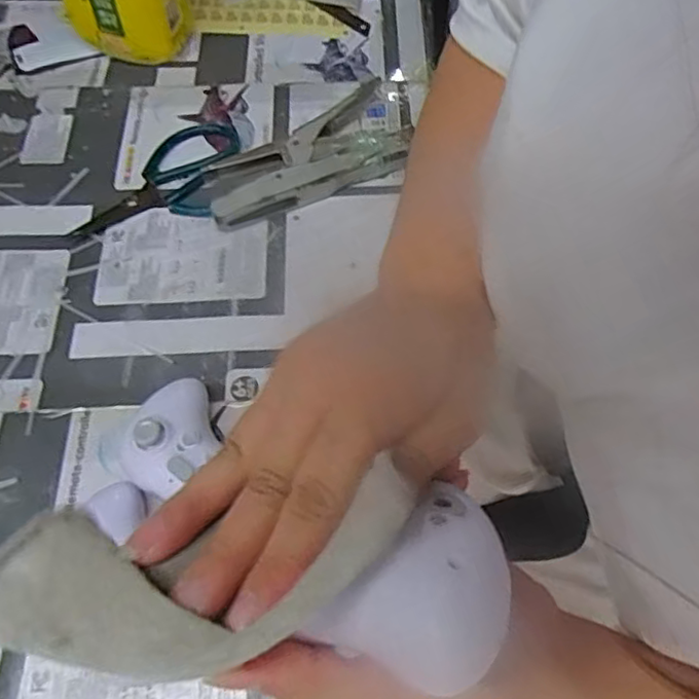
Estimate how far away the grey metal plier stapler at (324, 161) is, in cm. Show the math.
Edges: (210, 213), (412, 112)
Physical size ≈ 19.0 cm
Size in pixels = √((412 - 210)² + (213 - 112)²) = 226 px
Focal length ≈ 620 px
Distance = focal length × physical size / size in pixels = 620 × 19.0 / 226 = 52.1 cm
